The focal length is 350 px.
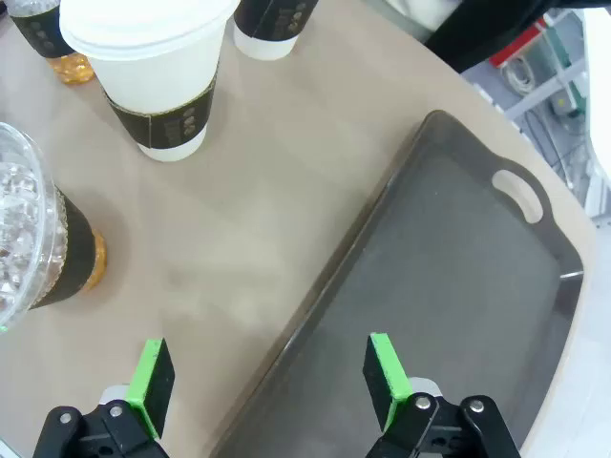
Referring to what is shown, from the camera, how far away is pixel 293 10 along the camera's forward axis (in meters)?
0.229

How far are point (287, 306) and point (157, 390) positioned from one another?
0.549ft

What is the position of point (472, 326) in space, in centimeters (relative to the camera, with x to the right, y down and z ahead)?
(16.1, 8.7, 30.2)

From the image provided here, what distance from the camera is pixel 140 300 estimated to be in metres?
0.237

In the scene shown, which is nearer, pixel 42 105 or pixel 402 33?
pixel 42 105

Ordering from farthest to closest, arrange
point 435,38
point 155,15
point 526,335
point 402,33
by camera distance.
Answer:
1. point 435,38
2. point 402,33
3. point 526,335
4. point 155,15

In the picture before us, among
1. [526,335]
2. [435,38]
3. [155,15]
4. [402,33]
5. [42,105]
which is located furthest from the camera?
[435,38]

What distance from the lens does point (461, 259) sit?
1.018 ft

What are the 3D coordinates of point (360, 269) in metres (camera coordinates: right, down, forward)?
(0.045, 0.026, 0.281)

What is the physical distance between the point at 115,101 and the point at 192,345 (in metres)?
0.177

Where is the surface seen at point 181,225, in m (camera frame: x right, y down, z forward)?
(-0.095, -0.009, 0.254)

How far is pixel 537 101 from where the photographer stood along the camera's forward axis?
4.860 ft

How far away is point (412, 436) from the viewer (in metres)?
0.075

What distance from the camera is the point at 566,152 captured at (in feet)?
6.017

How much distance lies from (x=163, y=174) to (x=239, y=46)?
0.142 metres

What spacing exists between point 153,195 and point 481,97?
381mm

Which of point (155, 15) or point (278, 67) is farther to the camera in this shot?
point (278, 67)

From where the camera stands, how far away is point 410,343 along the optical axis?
282 millimetres

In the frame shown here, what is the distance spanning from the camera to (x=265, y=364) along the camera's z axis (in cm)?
25.2

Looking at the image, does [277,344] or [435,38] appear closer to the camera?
[277,344]

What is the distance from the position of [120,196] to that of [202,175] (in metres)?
0.069

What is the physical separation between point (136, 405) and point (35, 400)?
0.219m

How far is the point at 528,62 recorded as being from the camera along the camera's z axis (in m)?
1.908
